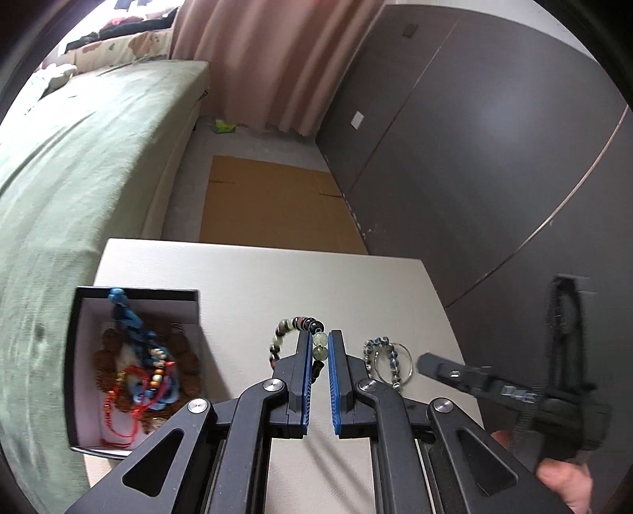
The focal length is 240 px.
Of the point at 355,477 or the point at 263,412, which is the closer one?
the point at 263,412

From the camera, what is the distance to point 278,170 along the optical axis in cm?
115.6

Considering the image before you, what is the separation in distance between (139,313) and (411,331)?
0.29m

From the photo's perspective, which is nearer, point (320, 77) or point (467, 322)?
point (467, 322)

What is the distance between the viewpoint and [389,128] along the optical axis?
877 mm

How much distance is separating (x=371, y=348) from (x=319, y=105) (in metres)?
1.50

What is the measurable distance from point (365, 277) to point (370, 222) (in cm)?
77.5

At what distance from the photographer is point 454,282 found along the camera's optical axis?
25.55 inches

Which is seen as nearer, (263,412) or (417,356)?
(263,412)

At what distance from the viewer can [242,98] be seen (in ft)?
3.55

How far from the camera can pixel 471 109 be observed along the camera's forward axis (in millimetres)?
520

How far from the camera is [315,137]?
4.975 ft

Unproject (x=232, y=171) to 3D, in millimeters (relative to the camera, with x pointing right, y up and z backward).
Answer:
(-406, 486, -1024)

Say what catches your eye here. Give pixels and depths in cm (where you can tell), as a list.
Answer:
- mixed-bead bracelet (320,339)
- open box (135,295): 13.5 cm
- table (257,273): 24.9 cm

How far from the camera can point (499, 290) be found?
0.51 m

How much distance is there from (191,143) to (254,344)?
4.299 feet

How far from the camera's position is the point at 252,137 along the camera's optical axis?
4.211 ft

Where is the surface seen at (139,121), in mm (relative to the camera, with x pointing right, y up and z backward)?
(-386, 332, -339)
